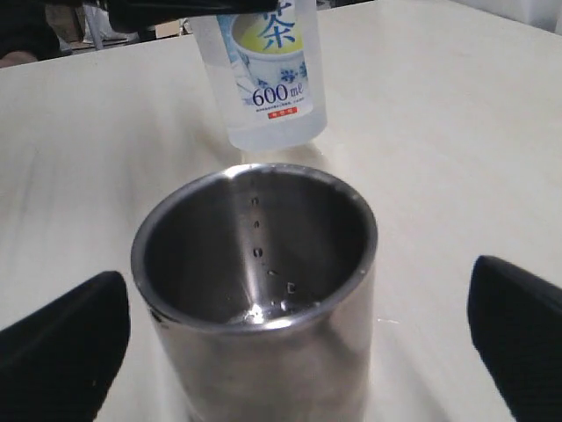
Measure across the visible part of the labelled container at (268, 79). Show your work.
Real span ≈ 6.2 cm
Edges: (211, 88), (322, 66)
Span in the image = √((322 − 211)² + (88 − 66)²) = 113 px
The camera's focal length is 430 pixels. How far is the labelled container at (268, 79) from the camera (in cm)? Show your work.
Depth = focal length × real span / span in the image = 430 × 6.2 / 113 = 23.6 cm
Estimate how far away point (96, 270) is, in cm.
23.8
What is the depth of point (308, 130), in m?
0.254
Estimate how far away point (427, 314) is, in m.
0.198
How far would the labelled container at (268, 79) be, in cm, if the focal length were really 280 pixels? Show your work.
Depth = focal length × real span / span in the image = 280 × 6.2 / 113 = 15.4 cm
